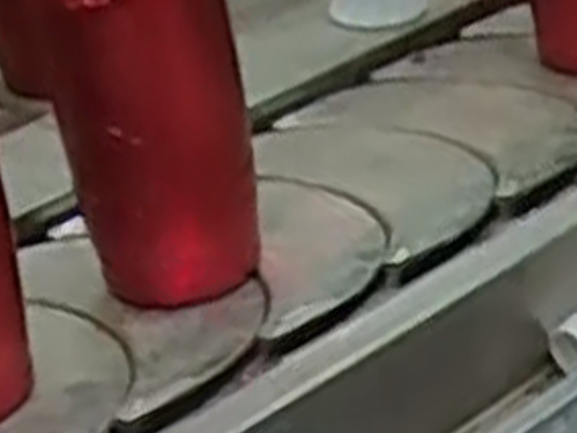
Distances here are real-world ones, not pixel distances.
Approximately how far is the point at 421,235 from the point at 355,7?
281mm

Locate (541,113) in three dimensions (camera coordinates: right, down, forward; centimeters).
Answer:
(13.9, -5.7, 85.3)

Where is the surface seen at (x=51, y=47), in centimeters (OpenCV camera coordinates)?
(-10.3, -7.3, 66.8)

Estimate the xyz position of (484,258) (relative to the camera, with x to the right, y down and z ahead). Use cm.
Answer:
(8.9, 1.9, 70.3)

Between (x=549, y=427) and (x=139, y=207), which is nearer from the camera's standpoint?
(x=549, y=427)

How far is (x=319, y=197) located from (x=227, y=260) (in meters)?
0.106

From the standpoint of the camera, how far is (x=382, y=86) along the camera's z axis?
91.8 cm

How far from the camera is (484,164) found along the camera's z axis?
2.626 ft

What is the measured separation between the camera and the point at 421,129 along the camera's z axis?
2.812ft

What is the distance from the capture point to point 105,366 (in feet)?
2.172

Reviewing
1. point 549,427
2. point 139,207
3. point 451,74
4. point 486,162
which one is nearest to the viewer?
point 549,427

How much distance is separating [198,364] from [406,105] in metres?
0.284

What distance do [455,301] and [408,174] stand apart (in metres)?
0.157

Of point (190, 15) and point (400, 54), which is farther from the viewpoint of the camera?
point (400, 54)

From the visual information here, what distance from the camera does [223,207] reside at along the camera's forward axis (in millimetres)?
703

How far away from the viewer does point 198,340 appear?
67.1cm

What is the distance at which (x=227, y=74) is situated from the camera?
69.5 cm

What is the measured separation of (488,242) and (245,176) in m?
0.119

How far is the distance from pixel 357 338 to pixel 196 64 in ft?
0.459

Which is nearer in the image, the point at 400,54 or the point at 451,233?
the point at 451,233

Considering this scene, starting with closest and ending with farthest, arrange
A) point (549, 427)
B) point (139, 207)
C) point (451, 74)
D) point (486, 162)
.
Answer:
point (549, 427) → point (139, 207) → point (486, 162) → point (451, 74)

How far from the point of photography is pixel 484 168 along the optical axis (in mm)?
795

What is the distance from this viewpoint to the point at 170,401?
627 millimetres
